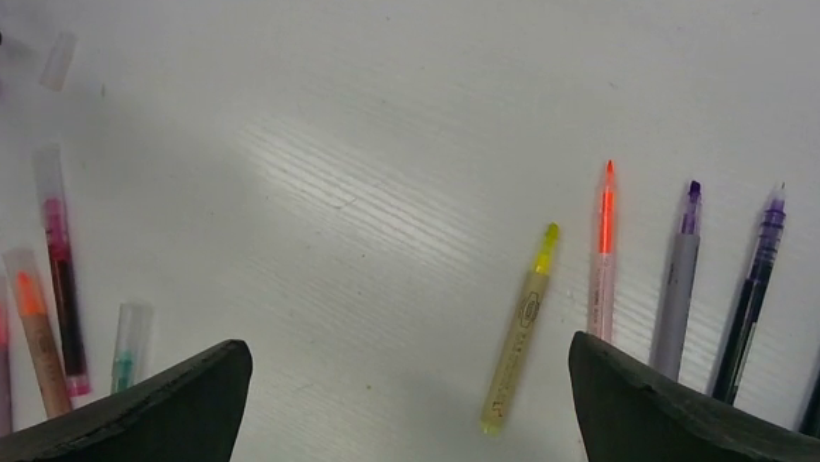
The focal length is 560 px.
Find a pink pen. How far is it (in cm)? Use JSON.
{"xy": [47, 158], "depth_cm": 31.5}
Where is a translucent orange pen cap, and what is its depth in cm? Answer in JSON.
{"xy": [19, 259], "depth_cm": 31.4}
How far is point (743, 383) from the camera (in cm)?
25.1
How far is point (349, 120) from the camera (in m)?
0.29
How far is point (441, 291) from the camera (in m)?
0.28
